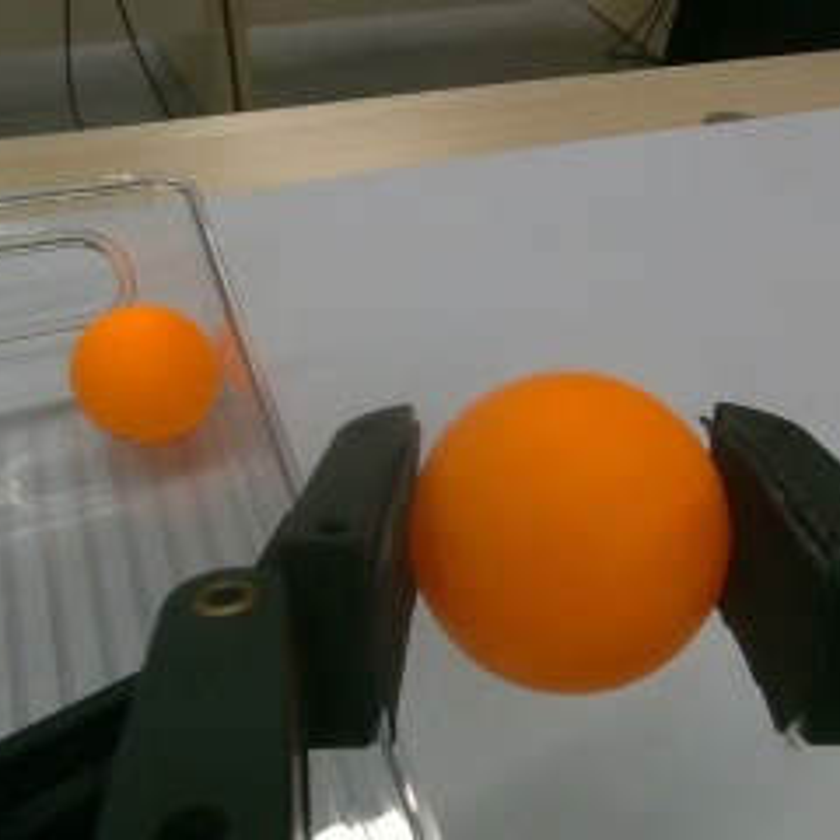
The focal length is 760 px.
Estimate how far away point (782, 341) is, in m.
0.306
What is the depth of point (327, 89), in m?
1.720
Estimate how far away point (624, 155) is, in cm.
38.2
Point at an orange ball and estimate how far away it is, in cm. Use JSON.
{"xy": [568, 530], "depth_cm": 7.5}
